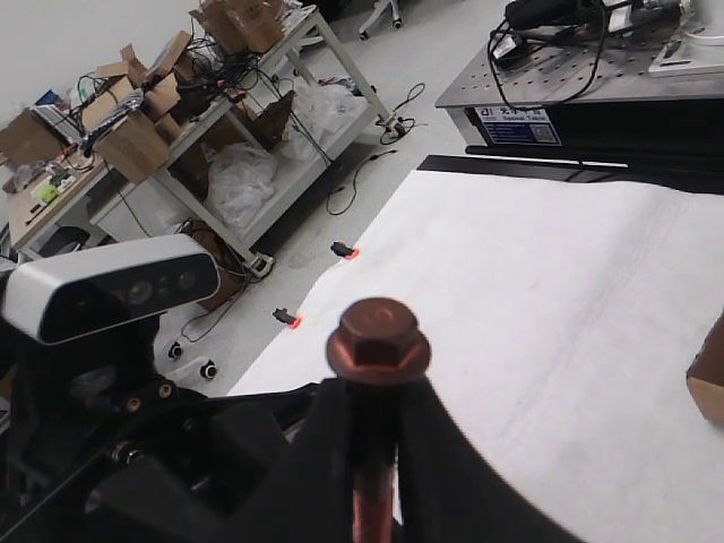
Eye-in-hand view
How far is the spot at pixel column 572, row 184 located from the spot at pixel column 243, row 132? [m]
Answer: ~2.422 m.
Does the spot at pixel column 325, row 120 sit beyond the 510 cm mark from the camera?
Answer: No.
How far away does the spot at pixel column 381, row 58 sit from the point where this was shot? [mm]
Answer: ~3369 mm.
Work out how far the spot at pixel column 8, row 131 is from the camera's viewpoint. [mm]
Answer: ~3088 mm.
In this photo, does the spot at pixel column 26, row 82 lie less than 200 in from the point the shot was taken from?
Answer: Yes.
